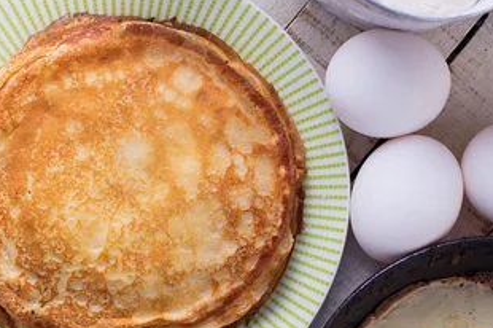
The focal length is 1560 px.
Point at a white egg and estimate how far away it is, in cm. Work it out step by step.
Pixel: (406, 196)
Opposite edges: (368, 253), (441, 144)
Size in pixels = √((441 - 368)² + (253 - 144)²) = 131 px
Actual size ≈ 5.6 cm
Distance = focal length · actual size / size in pixels = 1560 · 5.6 / 131 = 66.7 cm
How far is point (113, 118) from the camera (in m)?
0.67
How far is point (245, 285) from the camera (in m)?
0.68
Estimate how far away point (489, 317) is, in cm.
69.7
